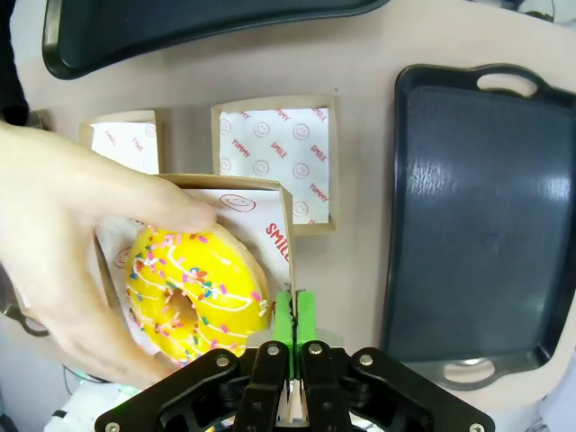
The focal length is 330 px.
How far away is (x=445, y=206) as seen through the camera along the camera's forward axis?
34.5cm

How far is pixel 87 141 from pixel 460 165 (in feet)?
1.596

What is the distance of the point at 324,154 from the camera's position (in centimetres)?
35.3

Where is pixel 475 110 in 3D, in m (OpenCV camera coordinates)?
(0.212, -0.129, 0.314)

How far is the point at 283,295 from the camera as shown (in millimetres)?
139

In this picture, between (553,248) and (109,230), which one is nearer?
(109,230)

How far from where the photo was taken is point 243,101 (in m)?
0.349

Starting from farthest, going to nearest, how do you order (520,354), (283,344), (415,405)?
(520,354)
(283,344)
(415,405)

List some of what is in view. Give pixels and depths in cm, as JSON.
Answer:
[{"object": "yellow sprinkled donut", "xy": [193, 292], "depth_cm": 15.3}, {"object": "bare black tray", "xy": [476, 217], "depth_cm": 34.2}, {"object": "cardboard box", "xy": [275, 236], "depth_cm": 15.4}]

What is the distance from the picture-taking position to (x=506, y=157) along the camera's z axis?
32.0 centimetres

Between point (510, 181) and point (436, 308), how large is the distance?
18.4 cm

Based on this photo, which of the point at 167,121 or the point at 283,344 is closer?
the point at 283,344

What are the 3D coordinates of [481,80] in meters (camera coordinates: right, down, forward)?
(0.220, -0.163, 0.302)

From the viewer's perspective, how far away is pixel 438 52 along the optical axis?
309 mm

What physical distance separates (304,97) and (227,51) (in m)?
0.109

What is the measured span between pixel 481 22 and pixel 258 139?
0.309 meters

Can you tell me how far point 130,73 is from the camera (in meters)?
0.361

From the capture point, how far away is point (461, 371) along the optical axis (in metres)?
0.387
